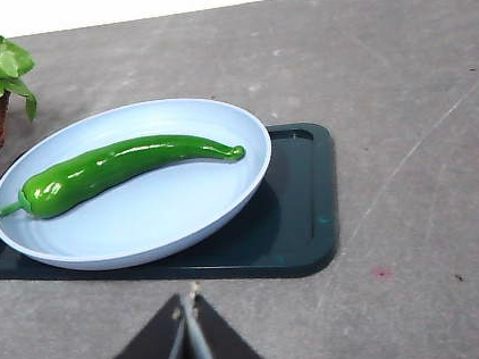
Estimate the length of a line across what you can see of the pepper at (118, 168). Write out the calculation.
Real size ≈ 14.3 cm
Edge pixels: (17, 200), (212, 140)
Size in the image = √((212 - 17)² + (200 - 140)²) = 204 px
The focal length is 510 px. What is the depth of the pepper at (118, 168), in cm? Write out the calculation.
Distance from the camera = focal length · real size / size in the image = 510 · 14.3 / 204 = 35.8 cm
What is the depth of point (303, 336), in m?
0.25
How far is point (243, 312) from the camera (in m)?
0.27
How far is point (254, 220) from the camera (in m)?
0.33
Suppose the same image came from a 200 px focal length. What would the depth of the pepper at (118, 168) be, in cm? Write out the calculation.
Distance from the camera = focal length · real size / size in the image = 200 · 14.3 / 204 = 14.0 cm
